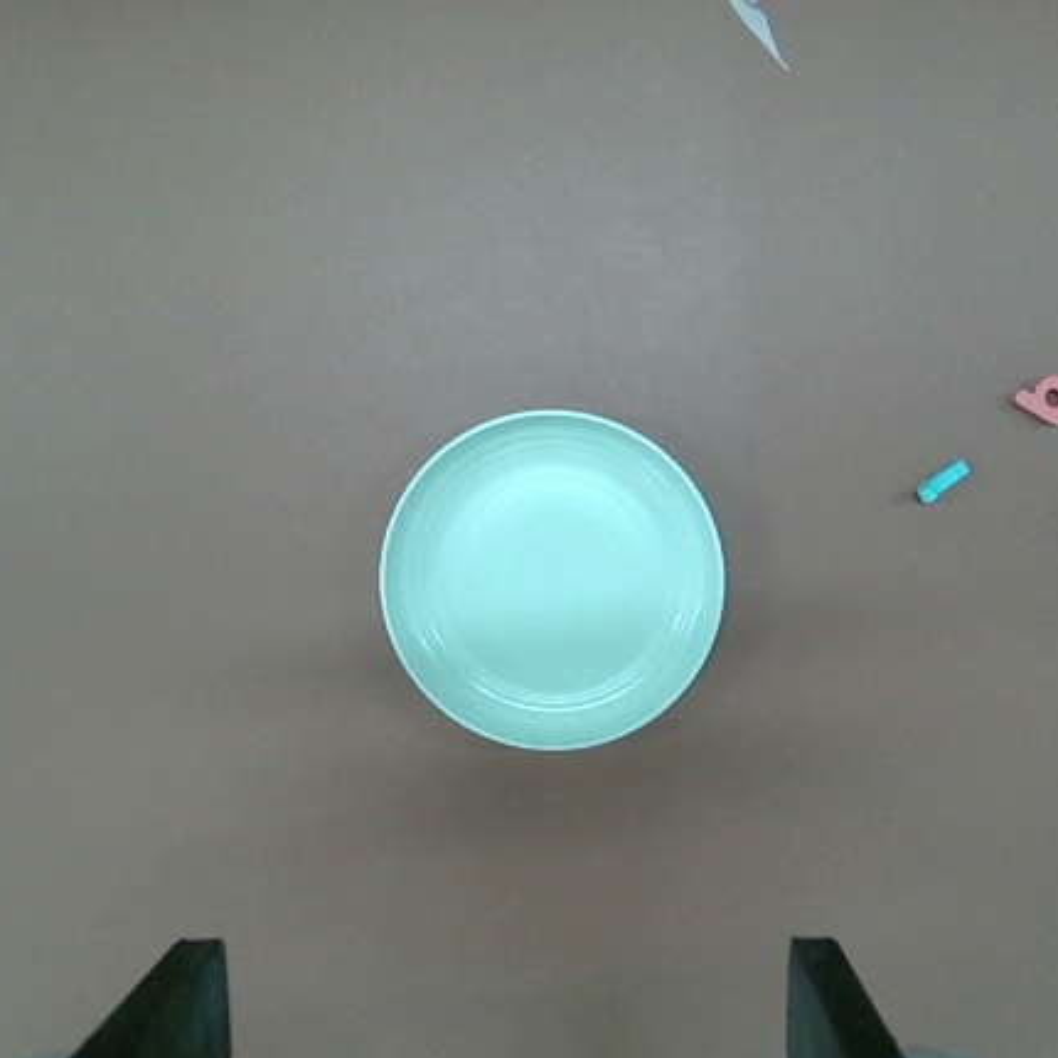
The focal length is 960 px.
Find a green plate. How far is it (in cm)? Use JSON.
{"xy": [549, 579], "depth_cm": 56.4}
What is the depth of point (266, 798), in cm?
59.6
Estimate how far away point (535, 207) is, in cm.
53.2
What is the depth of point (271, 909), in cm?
60.9
